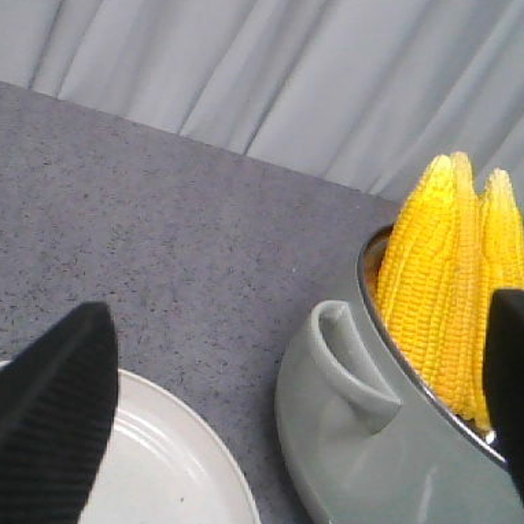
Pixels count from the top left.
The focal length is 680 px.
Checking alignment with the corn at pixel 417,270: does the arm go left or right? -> Confirmed: right.
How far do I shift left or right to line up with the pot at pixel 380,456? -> 4cm to the right or so.
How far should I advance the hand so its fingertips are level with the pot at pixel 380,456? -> 17cm in the pointing direction.
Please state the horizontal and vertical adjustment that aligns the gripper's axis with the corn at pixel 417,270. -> Go 8cm to the right and 14cm down.
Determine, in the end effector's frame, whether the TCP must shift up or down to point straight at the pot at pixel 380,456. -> You'd move down.
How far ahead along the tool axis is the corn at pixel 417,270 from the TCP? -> 26cm from the fingertips.
